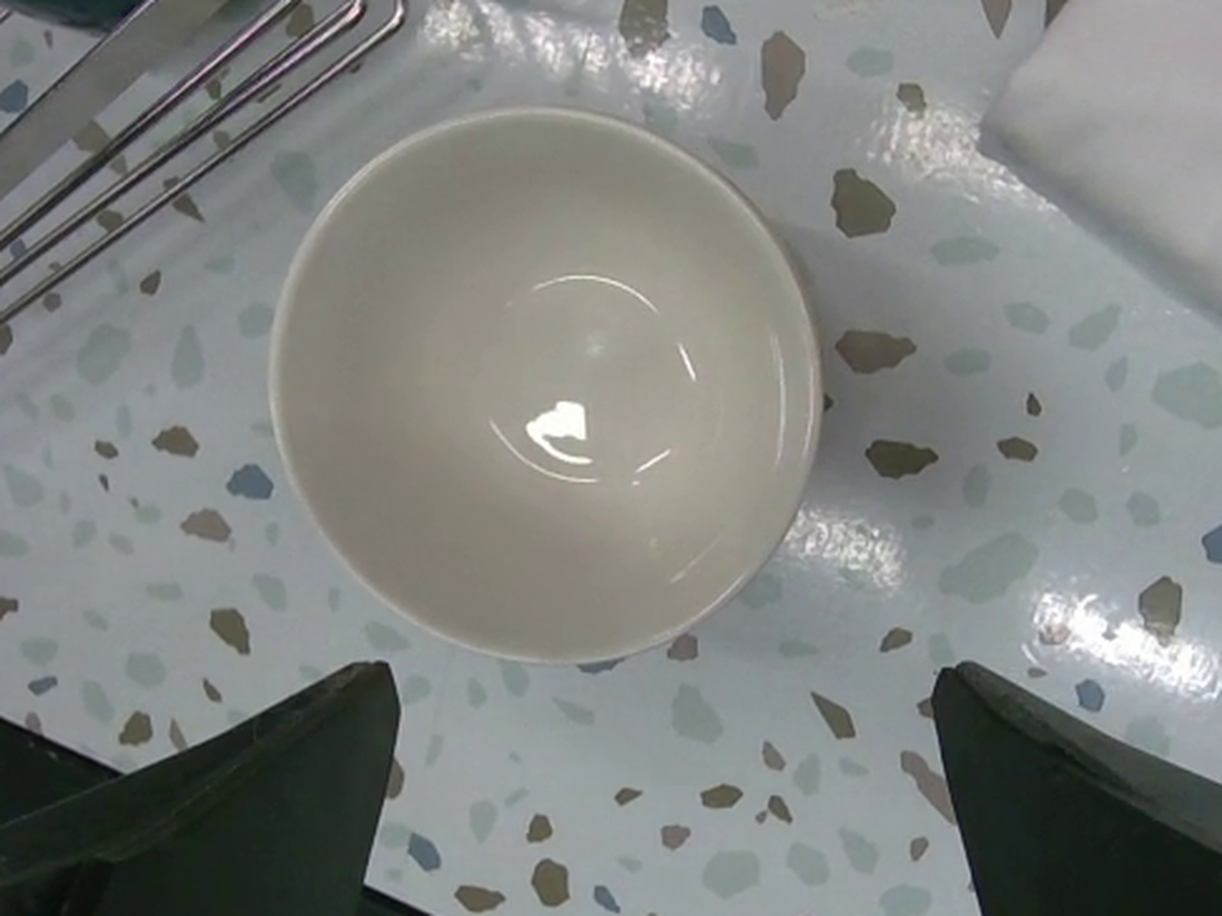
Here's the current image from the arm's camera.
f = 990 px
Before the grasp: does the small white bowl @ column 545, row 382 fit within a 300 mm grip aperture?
yes

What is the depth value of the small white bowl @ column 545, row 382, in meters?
0.264 m

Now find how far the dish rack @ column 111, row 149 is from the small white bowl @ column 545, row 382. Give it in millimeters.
134 mm

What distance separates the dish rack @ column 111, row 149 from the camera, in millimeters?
264 mm

